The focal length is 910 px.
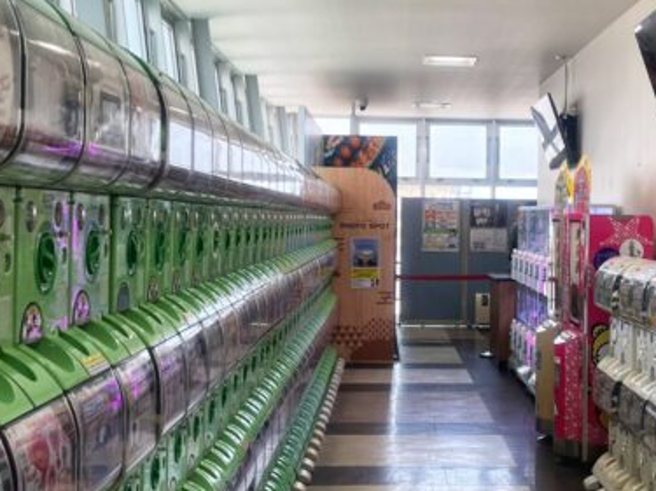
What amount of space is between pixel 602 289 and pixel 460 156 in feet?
33.6

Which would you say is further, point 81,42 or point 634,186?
point 634,186

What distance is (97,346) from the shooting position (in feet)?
6.54

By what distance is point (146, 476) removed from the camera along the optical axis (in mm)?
2452

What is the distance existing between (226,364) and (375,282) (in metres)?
7.85

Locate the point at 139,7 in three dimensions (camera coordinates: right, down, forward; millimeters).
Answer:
(-1349, -1731, 6812)

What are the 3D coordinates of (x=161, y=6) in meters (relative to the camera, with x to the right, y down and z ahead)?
(-1.25, -1.83, 7.14)

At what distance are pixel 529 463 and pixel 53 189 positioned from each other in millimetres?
5236

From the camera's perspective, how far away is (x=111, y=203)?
2247mm

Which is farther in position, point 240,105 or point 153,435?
point 240,105

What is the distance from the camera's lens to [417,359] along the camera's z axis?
11436 mm

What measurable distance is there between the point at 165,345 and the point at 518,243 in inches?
355

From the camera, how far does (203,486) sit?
3.03 m

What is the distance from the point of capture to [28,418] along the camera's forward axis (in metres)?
1.51

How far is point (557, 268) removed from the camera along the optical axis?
276 inches

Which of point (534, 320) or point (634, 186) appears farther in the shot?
point (534, 320)

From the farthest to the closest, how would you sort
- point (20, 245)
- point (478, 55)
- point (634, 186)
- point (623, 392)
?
1. point (478, 55)
2. point (634, 186)
3. point (623, 392)
4. point (20, 245)

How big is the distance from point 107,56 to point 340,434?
585cm

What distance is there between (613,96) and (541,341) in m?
2.23

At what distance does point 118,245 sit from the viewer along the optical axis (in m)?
2.31

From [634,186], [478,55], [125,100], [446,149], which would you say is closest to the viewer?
[125,100]

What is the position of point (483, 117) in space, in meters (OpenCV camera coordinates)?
(2.64, -2.17, 15.20)

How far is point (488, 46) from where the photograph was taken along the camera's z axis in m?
8.62
